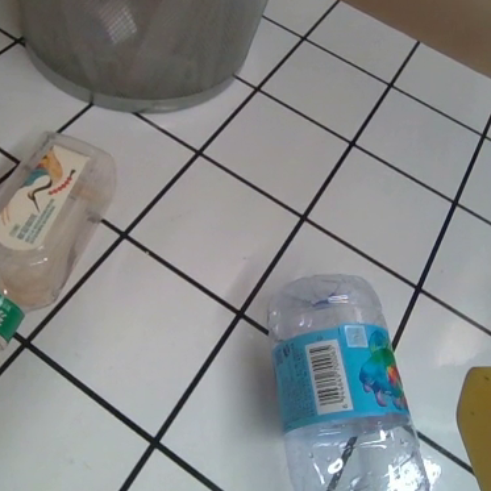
In what sideways direction, relative to this photo, does the blue label have to be moved to line up with the gripper?
A. left B. right
-> A.
On the screen, which way vertically is the blue label from the crushed beige-labelled bottle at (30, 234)? Up or down?
A. up B. down
-> B.
Hey, if I nudge the gripper 29cm forward, are the fingertips going to end up short of the crushed beige-labelled bottle?
A. No B. Yes
-> A.
Moving the crushed beige-labelled bottle horizontally to reach the blue label: right or left?
A. right B. left
-> A.
